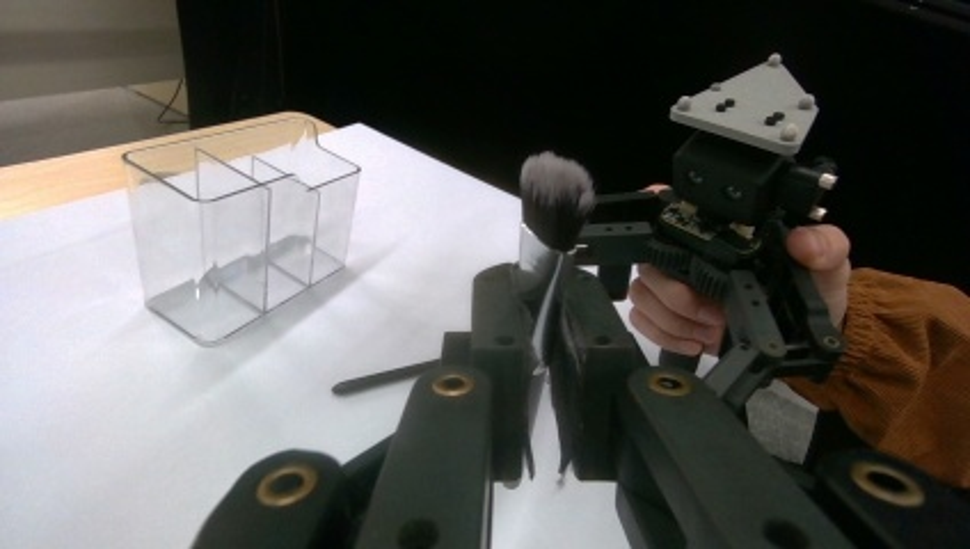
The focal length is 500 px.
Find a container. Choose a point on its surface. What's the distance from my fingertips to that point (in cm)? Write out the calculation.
Where the fingertips would meet: pixel (527, 308), depth ≈ 11.4 cm
Container: pixel (243, 193), depth ≈ 25.8 cm
Ahead = object depth - fingertip depth = 25.8 - 11.4 = 14.4 cm
Right of the fingertips ≈ -13.6 cm
Down from the fingertips ≈ -5.0 cm
Straight-line distance = √(ahead² + right² + down²) = √(14.4² + (-13.6)² + (-5.0)²) = 20.4 cm
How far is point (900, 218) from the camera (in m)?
0.751
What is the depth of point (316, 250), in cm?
34.3
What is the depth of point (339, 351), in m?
0.321
